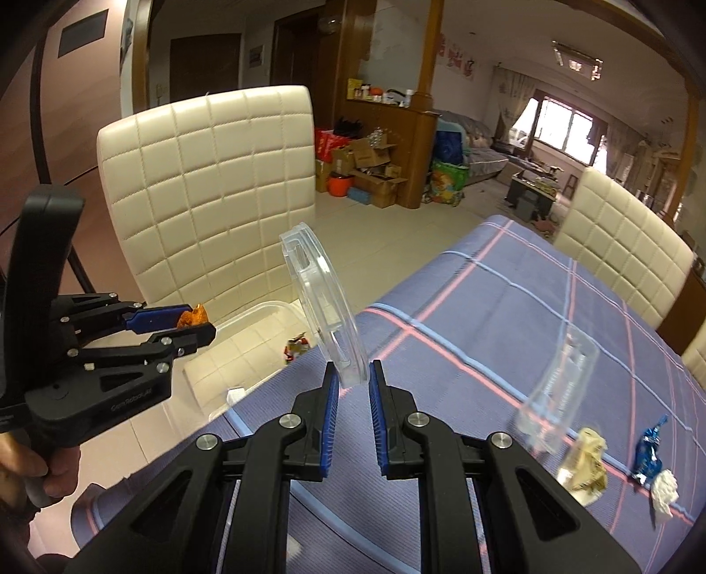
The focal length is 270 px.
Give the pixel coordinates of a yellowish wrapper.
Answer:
[584, 459]

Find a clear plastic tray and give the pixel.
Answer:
[555, 393]

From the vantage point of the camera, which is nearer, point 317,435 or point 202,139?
point 317,435

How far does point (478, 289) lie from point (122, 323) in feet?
1.17

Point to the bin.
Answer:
(260,314)

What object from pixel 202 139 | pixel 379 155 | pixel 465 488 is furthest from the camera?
pixel 379 155

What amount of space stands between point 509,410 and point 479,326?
0.10m

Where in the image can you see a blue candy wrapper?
[648, 451]

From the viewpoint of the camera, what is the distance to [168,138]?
0.29 meters

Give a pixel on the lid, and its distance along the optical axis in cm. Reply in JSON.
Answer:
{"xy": [324, 309], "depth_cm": 11.5}

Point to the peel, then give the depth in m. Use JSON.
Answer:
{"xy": [193, 317], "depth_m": 0.180}

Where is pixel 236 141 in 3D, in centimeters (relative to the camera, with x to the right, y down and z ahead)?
(-19.6, -26.9, 36.9)

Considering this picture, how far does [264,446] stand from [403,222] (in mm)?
2162

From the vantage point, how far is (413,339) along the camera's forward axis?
241 mm

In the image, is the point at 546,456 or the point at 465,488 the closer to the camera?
the point at 465,488

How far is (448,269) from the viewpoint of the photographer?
12.87 inches

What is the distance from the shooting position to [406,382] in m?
0.21

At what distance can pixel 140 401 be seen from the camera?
9.6 cm

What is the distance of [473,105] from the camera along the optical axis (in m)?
3.68

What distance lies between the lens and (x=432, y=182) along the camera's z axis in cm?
236.6

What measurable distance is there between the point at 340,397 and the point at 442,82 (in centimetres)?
439.7

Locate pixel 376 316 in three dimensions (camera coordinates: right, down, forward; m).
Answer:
(0.023, 0.015, 0.261)

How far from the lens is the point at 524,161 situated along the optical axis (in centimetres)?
389.2
